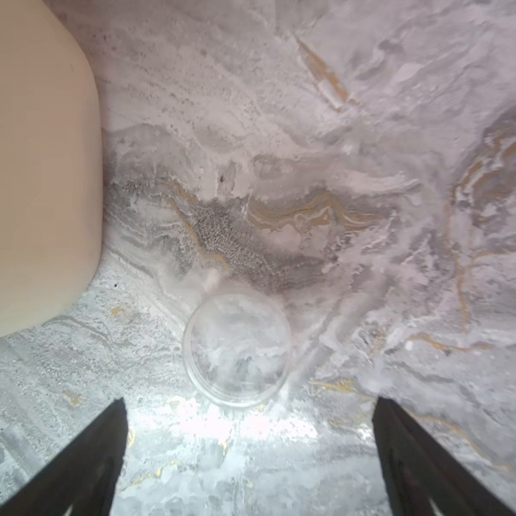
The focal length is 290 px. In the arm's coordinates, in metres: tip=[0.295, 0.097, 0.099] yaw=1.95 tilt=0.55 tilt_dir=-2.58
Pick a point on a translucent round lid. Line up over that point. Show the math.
Translucent round lid: pixel (238, 349)
Where the gripper would land: (264, 352)
Gap right in the picture ≈ -0.017 m
Gap up in the picture ≈ 0.001 m
Picture right, in the arm's axes = (cos(yaw), sin(yaw)) = (cos(1.95), sin(1.95)) = (-0.370, 0.929)
Picture up, in the arm's axes = (-sin(yaw), cos(yaw)) = (-0.929, -0.370)
Move = gap right × picture right + gap up × picture up = -0.017 × (-0.370, 0.929) + 0.001 × (-0.929, -0.370) = (0.005, -0.016) m
Goal = tip + move = (0.295, 0.097) + (0.005, -0.016) = (0.300, 0.081) m
Length of the move = √(0.005² + (-0.016)²) = 0.017 m
Lined up to begin with (within 0.02 m)? 0.017 < 0.02, so yes
